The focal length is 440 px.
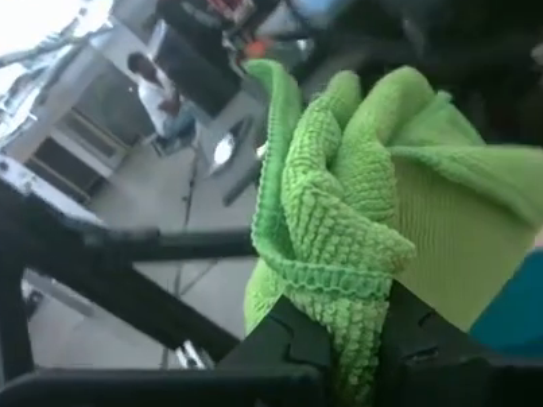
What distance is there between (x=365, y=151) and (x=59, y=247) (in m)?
0.328

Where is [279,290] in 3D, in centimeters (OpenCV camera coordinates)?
(0.2, 1.7, 8.6)

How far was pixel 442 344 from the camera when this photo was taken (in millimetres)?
63

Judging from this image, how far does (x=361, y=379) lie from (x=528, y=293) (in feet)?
0.791

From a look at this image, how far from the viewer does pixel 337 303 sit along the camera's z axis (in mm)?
77

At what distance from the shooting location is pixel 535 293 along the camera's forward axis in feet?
0.859

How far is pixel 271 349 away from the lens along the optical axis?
62mm

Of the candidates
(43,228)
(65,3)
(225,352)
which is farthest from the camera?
(65,3)

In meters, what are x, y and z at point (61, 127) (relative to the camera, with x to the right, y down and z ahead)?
(-1.673, -0.608, 3.525)

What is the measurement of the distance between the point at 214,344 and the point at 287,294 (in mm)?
356

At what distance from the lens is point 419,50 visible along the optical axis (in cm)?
33.4

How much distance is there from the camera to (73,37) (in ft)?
11.020

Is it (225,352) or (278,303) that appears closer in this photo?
(278,303)

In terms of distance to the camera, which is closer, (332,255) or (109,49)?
(332,255)

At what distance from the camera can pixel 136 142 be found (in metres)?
3.765

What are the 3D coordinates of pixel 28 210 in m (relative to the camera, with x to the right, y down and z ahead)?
(-0.191, 0.006, 0.350)

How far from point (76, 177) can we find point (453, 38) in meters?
3.719

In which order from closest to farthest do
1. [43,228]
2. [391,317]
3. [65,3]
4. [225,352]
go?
[391,317] → [43,228] → [225,352] → [65,3]

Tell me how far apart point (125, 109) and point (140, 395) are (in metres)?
3.856

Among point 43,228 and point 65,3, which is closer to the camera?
point 43,228

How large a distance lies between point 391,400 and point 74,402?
52 mm

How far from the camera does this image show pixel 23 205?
1.144ft

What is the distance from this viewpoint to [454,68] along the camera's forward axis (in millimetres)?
331
